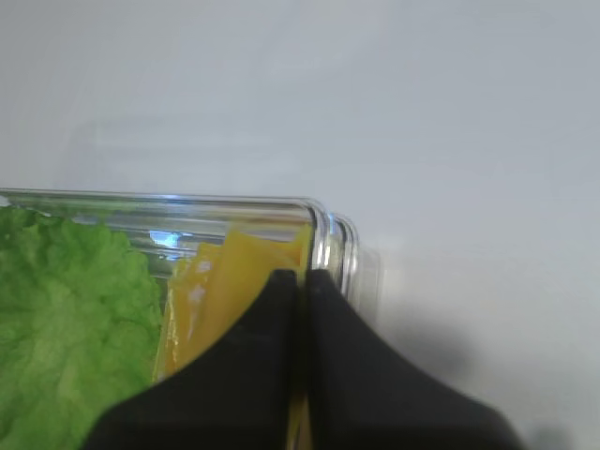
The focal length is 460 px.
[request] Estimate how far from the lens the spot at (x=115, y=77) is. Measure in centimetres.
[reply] Roughly 29.9 centimetres
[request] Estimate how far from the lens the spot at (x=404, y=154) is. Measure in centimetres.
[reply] Roughly 19.8 centimetres
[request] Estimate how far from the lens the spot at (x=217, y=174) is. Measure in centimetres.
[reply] Roughly 24.3 centimetres
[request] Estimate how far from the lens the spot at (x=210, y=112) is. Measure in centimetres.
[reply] Roughly 25.5 centimetres
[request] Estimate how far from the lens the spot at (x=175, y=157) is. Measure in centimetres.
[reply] Roughly 25.9 centimetres
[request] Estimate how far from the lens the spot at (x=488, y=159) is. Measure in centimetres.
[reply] Roughly 18.2 centimetres
